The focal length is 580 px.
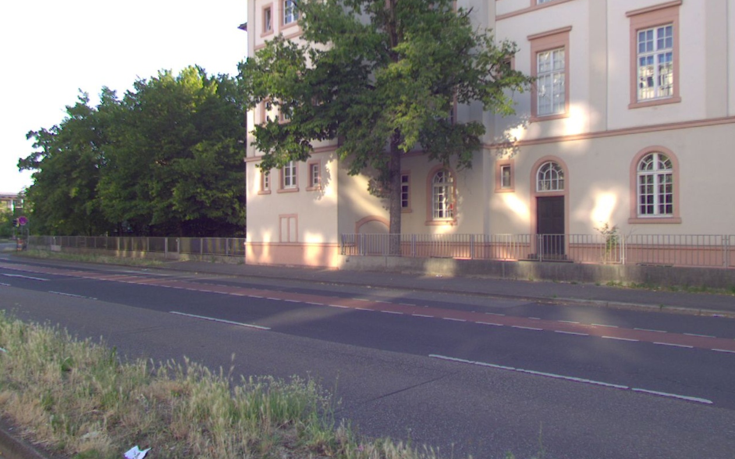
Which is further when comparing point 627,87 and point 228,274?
point 228,274

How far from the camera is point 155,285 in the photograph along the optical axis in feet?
59.7

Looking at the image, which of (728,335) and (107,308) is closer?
(728,335)

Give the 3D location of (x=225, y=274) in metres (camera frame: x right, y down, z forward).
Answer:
(-5.65, 1.72, 22.87)

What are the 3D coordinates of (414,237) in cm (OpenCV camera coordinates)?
(197, 34, 2492)

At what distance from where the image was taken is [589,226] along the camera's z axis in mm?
20513

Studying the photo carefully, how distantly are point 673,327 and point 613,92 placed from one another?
12.2m

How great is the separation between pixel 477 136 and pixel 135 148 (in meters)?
18.2

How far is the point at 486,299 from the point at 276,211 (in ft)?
42.2

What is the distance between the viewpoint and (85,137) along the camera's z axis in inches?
1375

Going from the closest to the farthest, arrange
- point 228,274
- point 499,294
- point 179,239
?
1. point 499,294
2. point 228,274
3. point 179,239

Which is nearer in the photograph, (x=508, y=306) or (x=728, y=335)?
(x=728, y=335)

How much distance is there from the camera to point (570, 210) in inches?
826

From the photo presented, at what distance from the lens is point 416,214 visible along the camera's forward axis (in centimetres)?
2479

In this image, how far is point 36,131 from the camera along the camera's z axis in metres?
41.9

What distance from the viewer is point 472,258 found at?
1890 cm

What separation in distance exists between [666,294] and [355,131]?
1038 centimetres

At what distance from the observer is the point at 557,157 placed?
21258mm

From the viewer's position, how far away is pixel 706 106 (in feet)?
60.0

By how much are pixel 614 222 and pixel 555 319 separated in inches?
414

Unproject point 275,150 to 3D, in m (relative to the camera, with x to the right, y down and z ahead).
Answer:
(-3.26, -2.70, 20.39)

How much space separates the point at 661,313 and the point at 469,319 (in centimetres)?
415

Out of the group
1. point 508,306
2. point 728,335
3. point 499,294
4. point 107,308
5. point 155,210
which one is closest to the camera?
point 728,335
